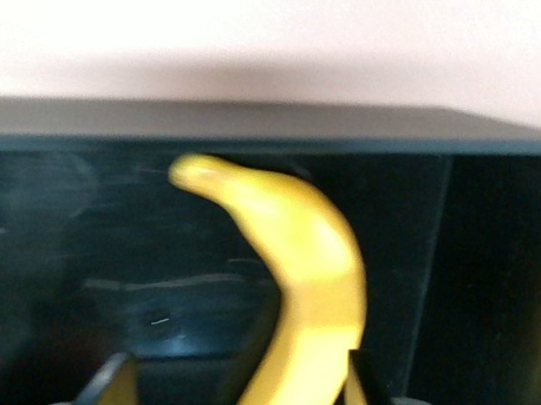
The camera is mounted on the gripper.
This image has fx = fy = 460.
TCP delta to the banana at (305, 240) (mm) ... 26 right; 38 up; 46 forward
